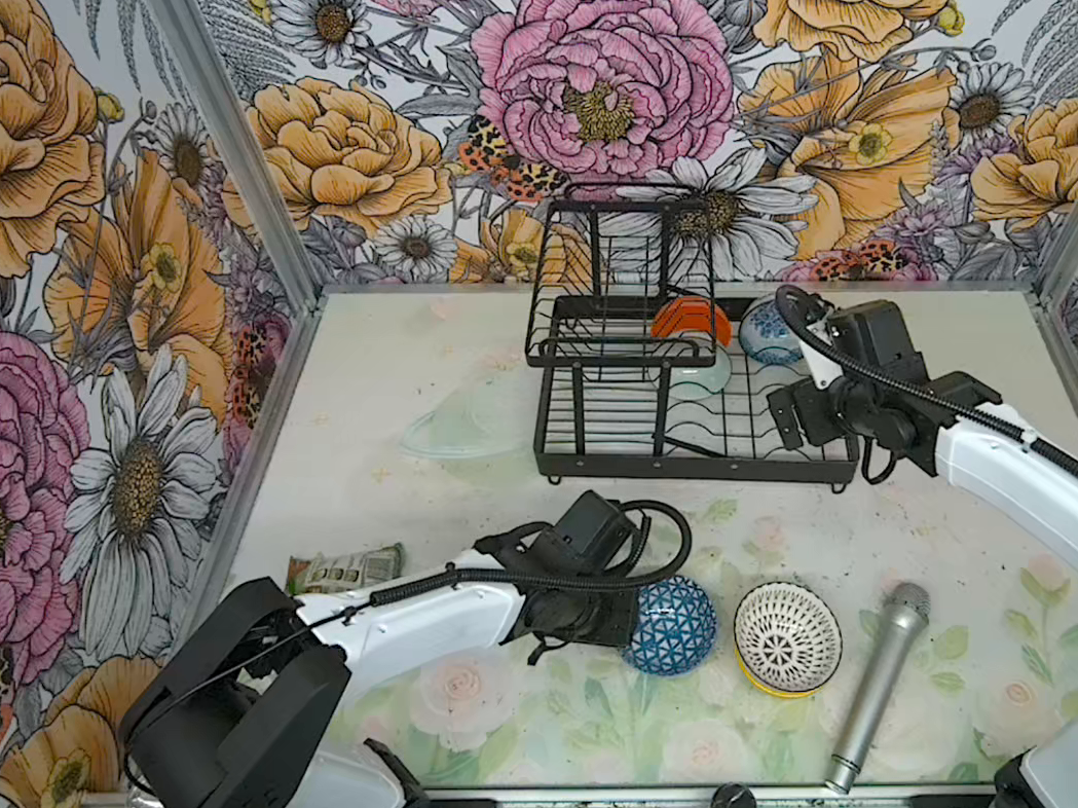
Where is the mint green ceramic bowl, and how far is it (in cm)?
(693, 383), 108.7 cm
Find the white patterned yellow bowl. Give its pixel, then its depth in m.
(788, 636), 0.851 m
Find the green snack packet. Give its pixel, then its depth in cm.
(321, 573), 89.8 cm
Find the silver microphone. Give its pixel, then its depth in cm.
(907, 606), 86.5 cm
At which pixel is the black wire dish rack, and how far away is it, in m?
(649, 363), 0.825 m
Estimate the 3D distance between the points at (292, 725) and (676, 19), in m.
0.837
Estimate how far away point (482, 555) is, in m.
0.624
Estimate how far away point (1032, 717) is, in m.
0.836
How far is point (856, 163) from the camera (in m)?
1.109
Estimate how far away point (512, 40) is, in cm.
96.9
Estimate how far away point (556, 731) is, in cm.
82.3
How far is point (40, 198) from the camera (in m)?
0.729
